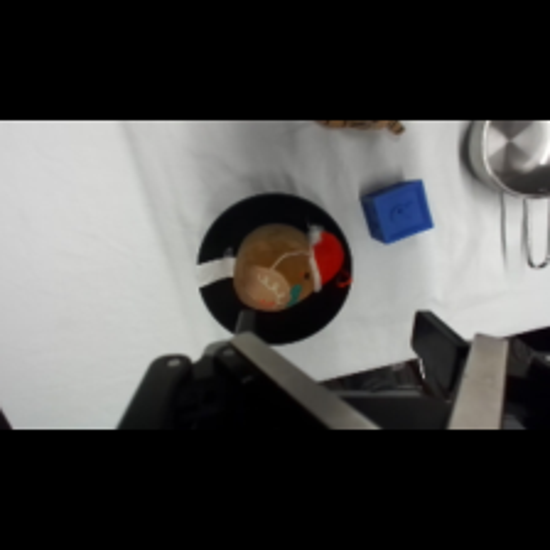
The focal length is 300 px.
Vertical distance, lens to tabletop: 38 centimetres
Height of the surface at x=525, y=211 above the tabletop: 0 centimetres
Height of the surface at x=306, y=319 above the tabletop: 4 centimetres
